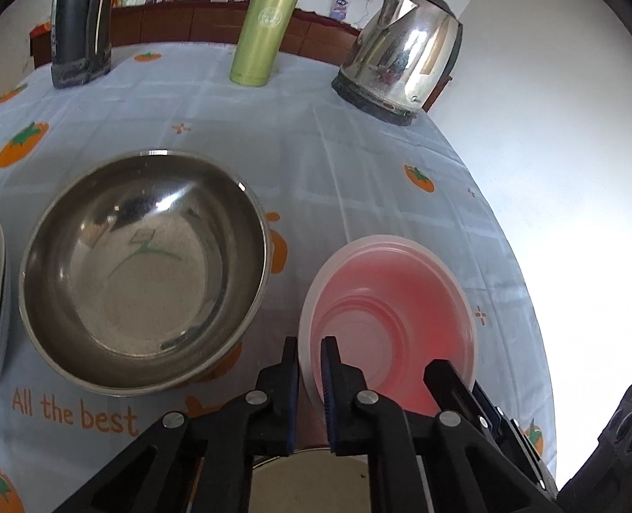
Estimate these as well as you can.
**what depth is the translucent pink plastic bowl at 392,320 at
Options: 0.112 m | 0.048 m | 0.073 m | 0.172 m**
0.172 m

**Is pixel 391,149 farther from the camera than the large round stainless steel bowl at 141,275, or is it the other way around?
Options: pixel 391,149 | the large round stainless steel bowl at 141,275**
pixel 391,149

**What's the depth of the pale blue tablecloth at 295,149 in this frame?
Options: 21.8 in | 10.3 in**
10.3 in

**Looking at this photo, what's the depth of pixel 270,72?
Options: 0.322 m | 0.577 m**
0.322 m

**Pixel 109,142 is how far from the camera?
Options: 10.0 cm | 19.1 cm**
19.1 cm

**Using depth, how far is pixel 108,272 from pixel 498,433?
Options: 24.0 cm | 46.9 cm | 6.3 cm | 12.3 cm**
24.0 cm

